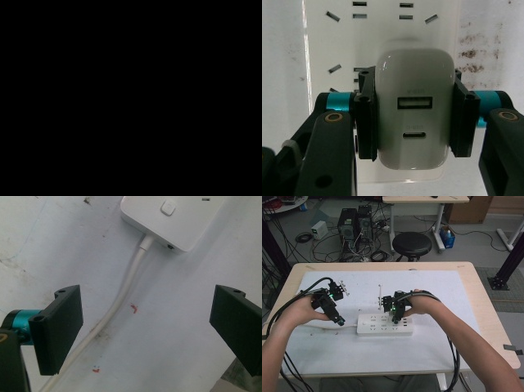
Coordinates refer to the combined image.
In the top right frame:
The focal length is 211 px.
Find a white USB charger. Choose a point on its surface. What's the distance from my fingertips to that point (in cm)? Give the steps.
Where the fingertips would meet: pixel (403, 96), depth: about 11.2 cm
White USB charger: pixel (415, 72), depth: about 8.7 cm
Ahead = object depth - fingertip depth = 8.7 - 11.2 = -2.5 cm
Right of the fingertips: about 0.3 cm
Down from the fingertips: about -1.1 cm
Straight-line distance = sqrt(ahead^2 + right^2 + down^2) = sqrt((-2.5)^2 + 0.3^2 + (-1.1)^2) = 2.7 cm
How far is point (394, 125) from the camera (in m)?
0.091
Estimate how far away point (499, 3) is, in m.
0.145
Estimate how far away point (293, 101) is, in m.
0.151
